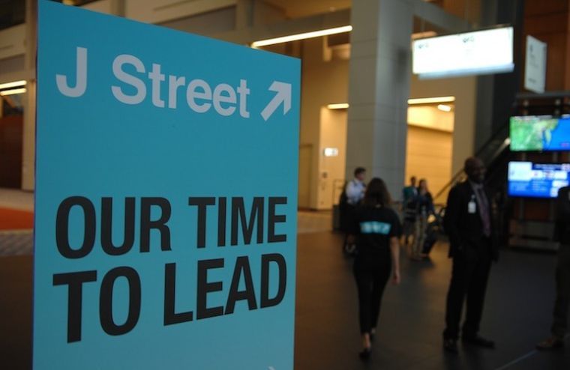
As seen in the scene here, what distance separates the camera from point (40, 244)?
1062 mm

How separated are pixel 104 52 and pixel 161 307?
1.94ft

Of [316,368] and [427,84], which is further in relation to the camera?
[427,84]

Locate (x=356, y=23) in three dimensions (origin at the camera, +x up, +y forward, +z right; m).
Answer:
(4.08, 13.32, 1.81)

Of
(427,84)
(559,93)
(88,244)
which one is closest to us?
(88,244)

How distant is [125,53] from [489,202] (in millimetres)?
4422

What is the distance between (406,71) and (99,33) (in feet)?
44.1

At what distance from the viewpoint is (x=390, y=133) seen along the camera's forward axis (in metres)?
13.5

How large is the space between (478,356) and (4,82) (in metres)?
4.27

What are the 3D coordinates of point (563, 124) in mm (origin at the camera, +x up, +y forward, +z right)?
(1326, 11594, 6118)

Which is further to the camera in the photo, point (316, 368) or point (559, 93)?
point (559, 93)

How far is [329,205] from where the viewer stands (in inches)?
886

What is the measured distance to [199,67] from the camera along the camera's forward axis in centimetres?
129

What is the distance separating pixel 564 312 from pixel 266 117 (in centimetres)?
458

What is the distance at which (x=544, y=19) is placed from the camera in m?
12.3

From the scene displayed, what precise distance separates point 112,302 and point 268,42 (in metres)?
16.8

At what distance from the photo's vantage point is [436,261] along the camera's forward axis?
33.2 ft

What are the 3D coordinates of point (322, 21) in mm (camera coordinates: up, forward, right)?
(4900, 15789, 1133)

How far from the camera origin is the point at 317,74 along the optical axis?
848 inches

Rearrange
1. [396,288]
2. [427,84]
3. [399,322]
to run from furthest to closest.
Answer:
[427,84]
[396,288]
[399,322]

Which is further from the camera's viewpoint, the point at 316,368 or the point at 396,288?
the point at 396,288

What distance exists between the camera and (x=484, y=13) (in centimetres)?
1819

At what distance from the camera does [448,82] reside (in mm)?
18469
